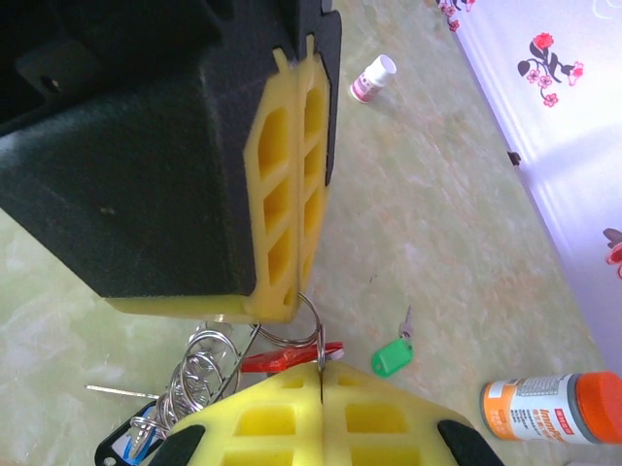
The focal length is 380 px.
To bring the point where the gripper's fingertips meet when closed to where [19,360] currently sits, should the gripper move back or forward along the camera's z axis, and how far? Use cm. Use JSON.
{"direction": "forward", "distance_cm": 10.4}

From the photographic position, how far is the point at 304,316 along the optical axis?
0.976 feet

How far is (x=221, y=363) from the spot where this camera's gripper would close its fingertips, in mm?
172

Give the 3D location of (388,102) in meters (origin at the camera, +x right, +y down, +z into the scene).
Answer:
(0.094, -0.166, 0.477)

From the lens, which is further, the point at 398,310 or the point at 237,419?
the point at 398,310

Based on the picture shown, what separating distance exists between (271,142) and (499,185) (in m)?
0.559

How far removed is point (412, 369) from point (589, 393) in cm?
13.2

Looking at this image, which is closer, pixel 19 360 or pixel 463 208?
pixel 19 360

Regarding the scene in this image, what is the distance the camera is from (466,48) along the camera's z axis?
68.9 centimetres

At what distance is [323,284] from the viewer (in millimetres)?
318

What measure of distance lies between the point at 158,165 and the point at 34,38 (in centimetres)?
2.3

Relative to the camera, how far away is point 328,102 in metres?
0.085

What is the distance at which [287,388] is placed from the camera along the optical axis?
77 millimetres

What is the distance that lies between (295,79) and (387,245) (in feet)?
1.061

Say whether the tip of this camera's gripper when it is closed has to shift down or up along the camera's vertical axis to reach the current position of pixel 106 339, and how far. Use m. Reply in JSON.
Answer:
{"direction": "down", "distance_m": 0.026}

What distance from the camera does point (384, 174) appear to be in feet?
1.370

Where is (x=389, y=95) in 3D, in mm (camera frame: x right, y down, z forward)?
(97, -177, 484)

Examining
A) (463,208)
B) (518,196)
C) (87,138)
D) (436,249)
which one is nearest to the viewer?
(87,138)

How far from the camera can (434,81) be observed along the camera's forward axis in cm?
56.8

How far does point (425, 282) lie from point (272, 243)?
1.122 feet

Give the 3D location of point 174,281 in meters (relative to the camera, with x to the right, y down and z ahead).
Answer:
(-0.024, 0.008, 0.065)

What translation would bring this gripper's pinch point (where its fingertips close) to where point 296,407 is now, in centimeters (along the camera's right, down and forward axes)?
(-0.5, -0.4, -2.3)

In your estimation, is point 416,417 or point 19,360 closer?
point 416,417

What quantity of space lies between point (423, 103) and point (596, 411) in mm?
402

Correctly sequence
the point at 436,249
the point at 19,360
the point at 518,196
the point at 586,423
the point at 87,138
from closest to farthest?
the point at 87,138
the point at 19,360
the point at 586,423
the point at 436,249
the point at 518,196

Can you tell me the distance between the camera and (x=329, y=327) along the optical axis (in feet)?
1.001

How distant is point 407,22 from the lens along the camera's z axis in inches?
23.55
